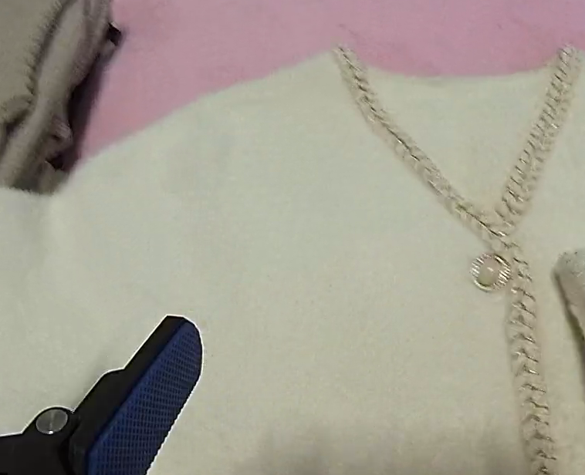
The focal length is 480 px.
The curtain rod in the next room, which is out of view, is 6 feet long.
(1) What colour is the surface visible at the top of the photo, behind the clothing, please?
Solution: It is pink.
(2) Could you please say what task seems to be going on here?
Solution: The gripper seems to be getting ready to handle or fold a garment laid out flat.
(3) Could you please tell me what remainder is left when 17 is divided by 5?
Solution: The remainder is 2 when 17 is divided by 5.
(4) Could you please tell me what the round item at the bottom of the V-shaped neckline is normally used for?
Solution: It is a button, which is normally used to fasten a garment closed.
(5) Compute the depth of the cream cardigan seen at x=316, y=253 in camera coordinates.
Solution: approx. 27.3 cm
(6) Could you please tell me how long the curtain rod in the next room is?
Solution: The curtain rod in the next room is 6 feet long.
